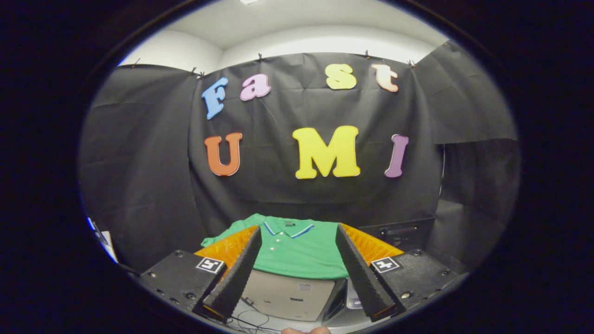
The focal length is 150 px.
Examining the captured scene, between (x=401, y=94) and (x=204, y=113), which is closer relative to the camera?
(x=401, y=94)

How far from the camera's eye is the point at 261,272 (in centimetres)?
27.3

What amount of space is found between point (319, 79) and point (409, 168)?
877 mm

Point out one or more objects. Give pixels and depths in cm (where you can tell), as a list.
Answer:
- black cloth wall (153, 185)
- green polo shirt (297, 247): 35.6 cm

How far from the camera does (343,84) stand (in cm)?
75.1

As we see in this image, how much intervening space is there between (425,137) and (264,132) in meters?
1.031

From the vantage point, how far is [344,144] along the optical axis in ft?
2.577

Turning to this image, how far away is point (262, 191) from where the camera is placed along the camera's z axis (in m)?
0.899

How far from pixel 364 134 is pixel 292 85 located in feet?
1.799

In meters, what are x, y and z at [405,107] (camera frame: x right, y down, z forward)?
(0.673, -0.458, 0.705)

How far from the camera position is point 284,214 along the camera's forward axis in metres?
0.905

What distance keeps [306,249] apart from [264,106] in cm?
85.6

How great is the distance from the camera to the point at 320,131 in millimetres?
794

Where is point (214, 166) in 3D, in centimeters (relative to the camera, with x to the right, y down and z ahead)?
(-59.8, -2.2, 90.3)

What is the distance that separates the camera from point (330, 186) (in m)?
0.831

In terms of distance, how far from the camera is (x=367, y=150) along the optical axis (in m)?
0.786
